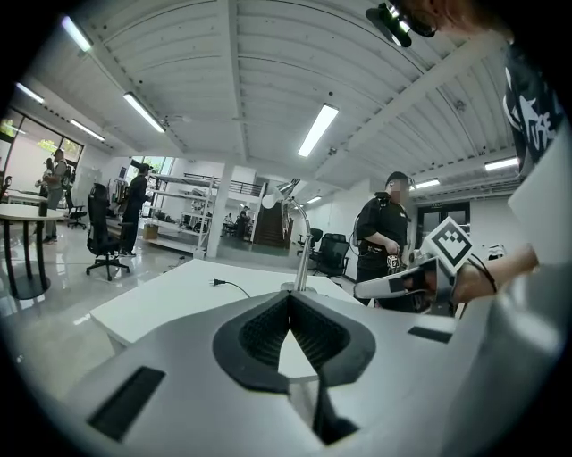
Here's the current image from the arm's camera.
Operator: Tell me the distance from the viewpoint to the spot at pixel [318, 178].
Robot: 3.71 meters
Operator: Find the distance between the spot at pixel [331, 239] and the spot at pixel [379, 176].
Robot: 2.15 meters
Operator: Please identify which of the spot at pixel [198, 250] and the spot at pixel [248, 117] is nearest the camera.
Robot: the spot at pixel [248, 117]
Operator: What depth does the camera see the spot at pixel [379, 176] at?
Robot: 2.97 meters
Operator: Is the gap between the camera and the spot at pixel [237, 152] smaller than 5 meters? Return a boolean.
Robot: true
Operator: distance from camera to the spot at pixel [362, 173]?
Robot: 3.10 meters
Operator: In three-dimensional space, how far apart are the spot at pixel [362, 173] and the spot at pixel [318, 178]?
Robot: 1.21 meters
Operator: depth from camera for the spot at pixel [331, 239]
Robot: 2.79 meters
